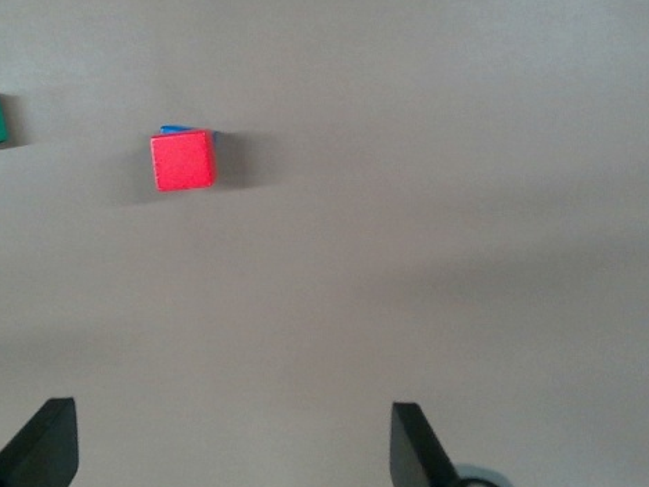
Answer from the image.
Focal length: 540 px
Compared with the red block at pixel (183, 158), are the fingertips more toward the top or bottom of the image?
Bottom
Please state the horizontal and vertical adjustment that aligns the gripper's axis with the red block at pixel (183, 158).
Left 2.7 inches, then up 3.1 inches
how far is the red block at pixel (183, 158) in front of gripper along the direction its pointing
12.9 inches
